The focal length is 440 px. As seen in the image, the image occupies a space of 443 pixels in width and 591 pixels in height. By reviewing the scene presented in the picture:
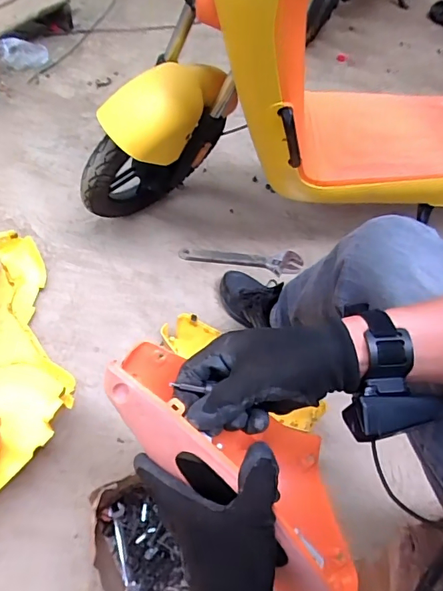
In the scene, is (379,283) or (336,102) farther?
(336,102)

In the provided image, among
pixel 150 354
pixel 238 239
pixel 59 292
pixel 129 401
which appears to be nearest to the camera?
pixel 129 401

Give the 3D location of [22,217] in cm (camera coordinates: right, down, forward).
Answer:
(-53.0, -20.8, 112.6)

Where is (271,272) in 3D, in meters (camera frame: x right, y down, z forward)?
(0.119, -0.055, 1.055)

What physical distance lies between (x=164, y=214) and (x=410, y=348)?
0.90 metres

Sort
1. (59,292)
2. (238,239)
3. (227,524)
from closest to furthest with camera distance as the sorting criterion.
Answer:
(227,524) → (59,292) → (238,239)

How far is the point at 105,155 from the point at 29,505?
644 mm

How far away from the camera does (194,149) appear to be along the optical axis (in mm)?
916

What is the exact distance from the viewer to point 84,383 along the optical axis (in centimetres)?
86.2

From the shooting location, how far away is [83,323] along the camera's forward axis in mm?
939

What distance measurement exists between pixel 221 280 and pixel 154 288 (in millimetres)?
161

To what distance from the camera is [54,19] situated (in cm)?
176.1

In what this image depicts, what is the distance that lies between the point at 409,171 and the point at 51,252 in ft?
2.76

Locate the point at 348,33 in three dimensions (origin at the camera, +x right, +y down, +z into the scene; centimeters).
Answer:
(53.0, -110.0, 183.6)

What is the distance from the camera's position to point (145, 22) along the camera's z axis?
6.450ft

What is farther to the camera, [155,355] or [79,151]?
[79,151]

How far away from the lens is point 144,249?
1087mm

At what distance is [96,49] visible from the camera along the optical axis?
69.10 inches

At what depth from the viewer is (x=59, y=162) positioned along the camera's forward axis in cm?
126.6

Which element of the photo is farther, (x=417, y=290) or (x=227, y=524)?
(x=417, y=290)

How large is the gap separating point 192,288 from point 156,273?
0.10 meters

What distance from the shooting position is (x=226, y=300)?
98.3 cm

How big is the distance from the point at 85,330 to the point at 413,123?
857mm
